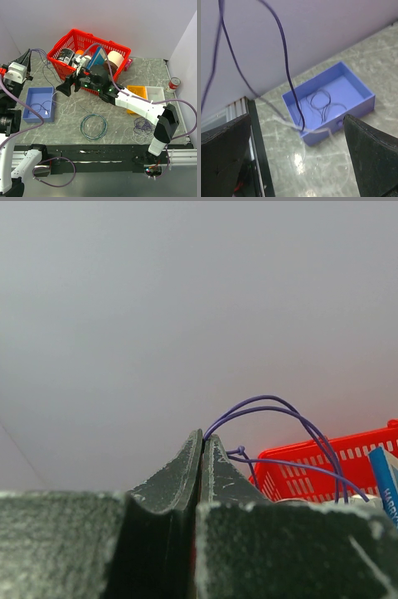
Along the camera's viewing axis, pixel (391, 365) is seven hundred seven millimetres out.
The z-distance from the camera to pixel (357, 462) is six hundred seventy-four millimetres.
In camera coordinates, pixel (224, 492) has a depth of eighty-one millimetres.
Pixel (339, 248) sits six hundred twenty-five millimetres from the camera.
